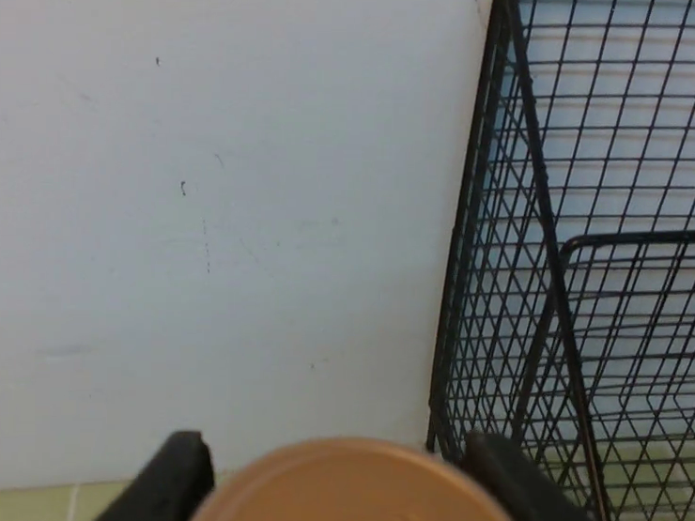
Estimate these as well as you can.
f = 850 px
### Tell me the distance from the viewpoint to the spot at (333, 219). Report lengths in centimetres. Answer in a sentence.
The estimated depth of the spot at (333, 219) from the camera is 32.5 cm.

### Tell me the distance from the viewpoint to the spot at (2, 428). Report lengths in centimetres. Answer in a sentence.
The estimated depth of the spot at (2, 428) from the camera is 36.3 cm.

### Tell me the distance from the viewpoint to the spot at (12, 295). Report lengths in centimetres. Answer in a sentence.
The estimated depth of the spot at (12, 295) from the camera is 32.2 cm.

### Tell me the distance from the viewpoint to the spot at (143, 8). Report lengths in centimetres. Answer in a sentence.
The estimated depth of the spot at (143, 8) from the camera is 26.5 cm.

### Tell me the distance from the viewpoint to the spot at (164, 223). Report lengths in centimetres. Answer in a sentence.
The estimated depth of the spot at (164, 223) from the camera is 31.4 cm.

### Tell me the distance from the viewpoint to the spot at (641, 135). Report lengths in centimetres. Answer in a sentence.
The estimated depth of the spot at (641, 135) from the camera is 32.4 cm.

